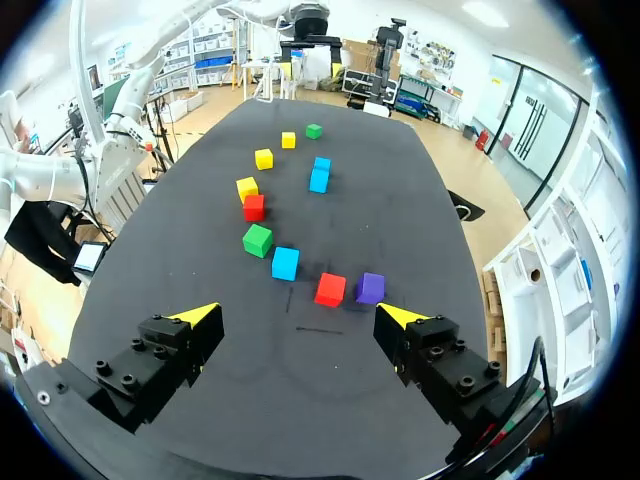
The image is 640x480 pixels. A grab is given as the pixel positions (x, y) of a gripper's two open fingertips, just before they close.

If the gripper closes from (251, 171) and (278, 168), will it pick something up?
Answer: No

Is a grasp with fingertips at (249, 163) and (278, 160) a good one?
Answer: Yes

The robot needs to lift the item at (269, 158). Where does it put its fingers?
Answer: [[251, 163], [276, 161]]

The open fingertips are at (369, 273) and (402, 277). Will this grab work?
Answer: No

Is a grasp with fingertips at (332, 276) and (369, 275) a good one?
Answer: No

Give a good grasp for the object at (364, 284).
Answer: [[349, 288], [386, 294]]

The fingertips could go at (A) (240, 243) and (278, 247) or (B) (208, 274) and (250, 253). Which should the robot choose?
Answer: A

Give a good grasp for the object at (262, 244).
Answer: [[247, 266], [268, 225]]

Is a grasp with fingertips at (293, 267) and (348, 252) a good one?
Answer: No

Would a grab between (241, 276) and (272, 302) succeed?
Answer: No

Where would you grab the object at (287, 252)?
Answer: [[267, 263], [305, 271]]

